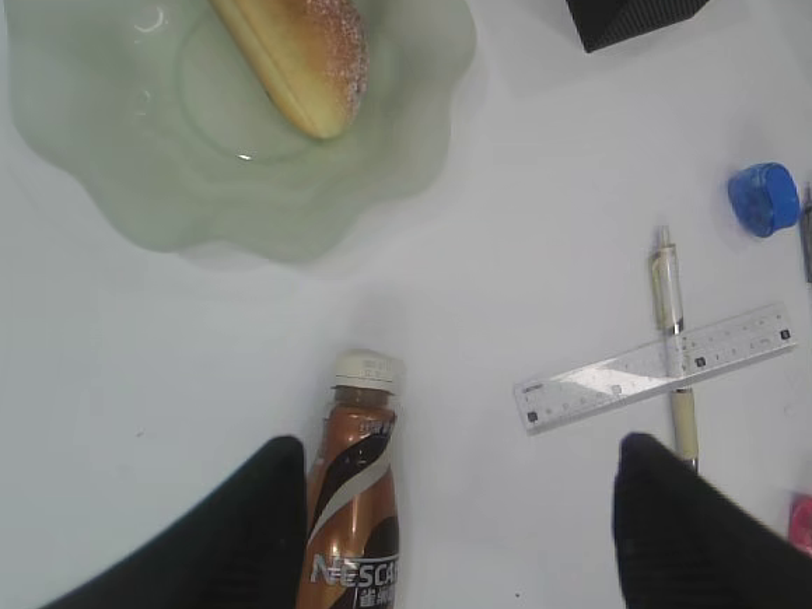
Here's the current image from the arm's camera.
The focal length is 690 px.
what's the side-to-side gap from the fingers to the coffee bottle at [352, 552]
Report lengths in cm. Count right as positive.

-4.9

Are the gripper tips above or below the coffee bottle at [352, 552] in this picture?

above

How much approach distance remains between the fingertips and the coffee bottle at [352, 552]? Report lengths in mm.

157

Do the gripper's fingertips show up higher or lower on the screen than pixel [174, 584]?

higher

